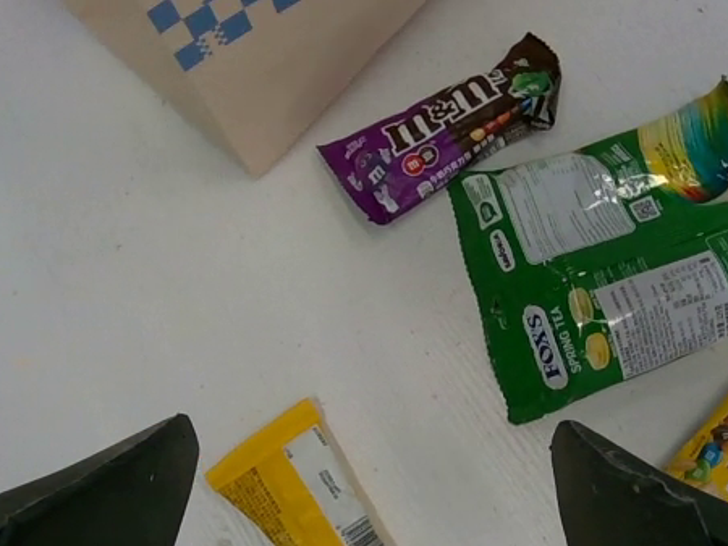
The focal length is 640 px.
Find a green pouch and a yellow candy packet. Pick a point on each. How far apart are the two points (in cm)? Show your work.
Green pouch: pixel (620, 254), depth ≈ 31.5 cm
Yellow candy packet: pixel (290, 480), depth ≈ 31.8 cm
Gap in the image plane ≈ 20.0 cm
Depth gap = 31.8 - 31.5 = 0.3 cm
Total distance = sqrt(gap in the image plane^2 + depth gap^2) = sqrt(20.0^2 + 0.3^2) = 20.0 cm
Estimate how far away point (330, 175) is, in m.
0.357
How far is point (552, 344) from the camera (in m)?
0.316
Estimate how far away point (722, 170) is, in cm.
31.9
